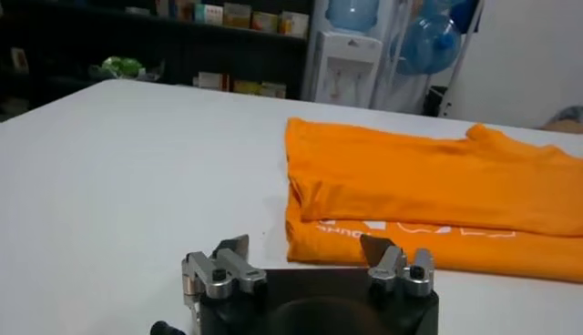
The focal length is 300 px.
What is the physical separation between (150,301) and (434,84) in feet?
6.87

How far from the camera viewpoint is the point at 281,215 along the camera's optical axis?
0.27 meters

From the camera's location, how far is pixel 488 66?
189.2cm

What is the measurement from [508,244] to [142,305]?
0.30m

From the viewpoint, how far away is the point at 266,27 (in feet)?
5.49

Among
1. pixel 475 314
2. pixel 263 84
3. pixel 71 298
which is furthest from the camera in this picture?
pixel 263 84

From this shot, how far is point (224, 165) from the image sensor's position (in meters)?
0.34

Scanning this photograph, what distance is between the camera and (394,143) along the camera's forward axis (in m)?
0.46

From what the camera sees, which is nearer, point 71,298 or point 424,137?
point 71,298

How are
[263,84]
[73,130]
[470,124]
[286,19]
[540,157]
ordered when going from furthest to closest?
[263,84]
[286,19]
[470,124]
[540,157]
[73,130]

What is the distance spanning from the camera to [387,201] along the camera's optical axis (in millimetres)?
311

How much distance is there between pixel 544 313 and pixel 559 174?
332 millimetres

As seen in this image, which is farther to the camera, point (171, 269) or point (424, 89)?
point (424, 89)

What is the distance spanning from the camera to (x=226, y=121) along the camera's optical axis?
459 millimetres

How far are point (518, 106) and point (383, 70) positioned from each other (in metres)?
0.99

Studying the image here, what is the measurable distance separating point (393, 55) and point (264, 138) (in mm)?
1461

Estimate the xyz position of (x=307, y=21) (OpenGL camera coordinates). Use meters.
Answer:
(0.067, 0.759, -1.521)

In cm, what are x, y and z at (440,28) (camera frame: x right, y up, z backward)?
(73.5, 71.1, -149.1)

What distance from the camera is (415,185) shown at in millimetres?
351

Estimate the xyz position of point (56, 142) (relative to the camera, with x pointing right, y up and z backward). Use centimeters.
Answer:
(-27.0, 3.1, -33.5)

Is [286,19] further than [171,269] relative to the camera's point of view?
Yes

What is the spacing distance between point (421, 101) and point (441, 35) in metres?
0.64

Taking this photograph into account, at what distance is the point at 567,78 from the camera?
76.12 inches
